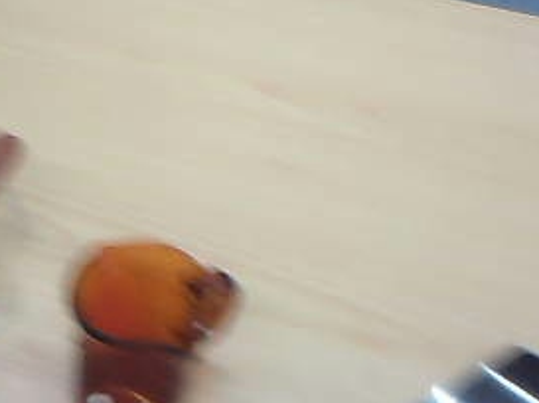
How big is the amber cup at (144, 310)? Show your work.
Real size ~ 6.6 cm
Endpoints: (102, 392), (177, 248)
Size in pixels = sqrt((177 - 102)**2 + (392 - 248)**2) = 162 px
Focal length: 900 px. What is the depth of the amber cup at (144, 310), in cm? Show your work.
Depth = focal length * real size / size in pixels = 900 * 6.6 / 162 = 36.7 cm
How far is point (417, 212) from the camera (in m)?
0.515
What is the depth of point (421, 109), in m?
0.603
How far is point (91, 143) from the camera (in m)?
0.543
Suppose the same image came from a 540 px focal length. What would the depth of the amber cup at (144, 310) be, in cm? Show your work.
Depth = focal length * real size / size in pixels = 540 * 6.6 / 162 = 22.0 cm
